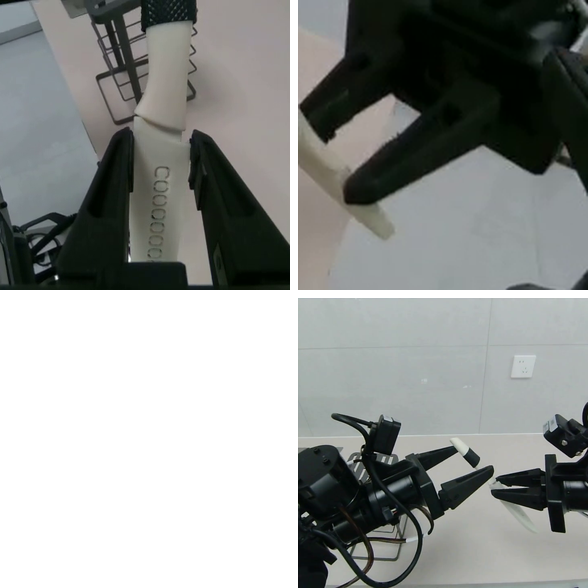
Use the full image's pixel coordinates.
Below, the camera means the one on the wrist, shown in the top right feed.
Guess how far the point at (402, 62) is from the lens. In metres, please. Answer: I'd estimate 0.276 m.
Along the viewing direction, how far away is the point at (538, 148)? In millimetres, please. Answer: About 262 mm from the camera.
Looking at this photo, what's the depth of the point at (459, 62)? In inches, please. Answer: That's 10.3 in.
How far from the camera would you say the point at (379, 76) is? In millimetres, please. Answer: Roughly 269 mm from the viewpoint.
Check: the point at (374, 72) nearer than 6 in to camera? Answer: No.
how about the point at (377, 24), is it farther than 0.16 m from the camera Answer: Yes.
